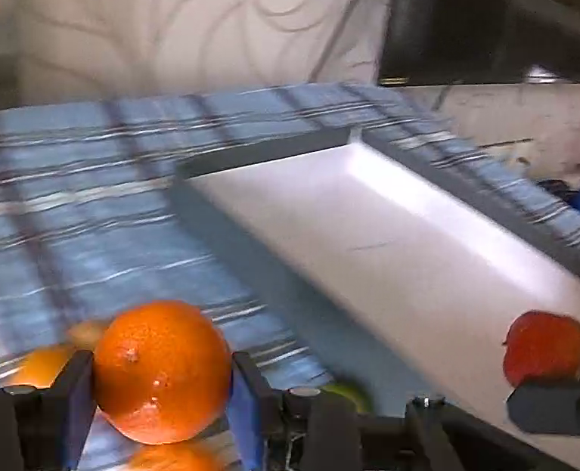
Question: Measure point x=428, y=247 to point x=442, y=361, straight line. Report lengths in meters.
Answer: ~0.111m

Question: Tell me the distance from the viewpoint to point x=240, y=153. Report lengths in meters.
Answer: 0.381m.

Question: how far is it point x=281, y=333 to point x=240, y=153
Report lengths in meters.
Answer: My estimate is 0.140m.

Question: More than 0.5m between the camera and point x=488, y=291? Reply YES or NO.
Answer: NO

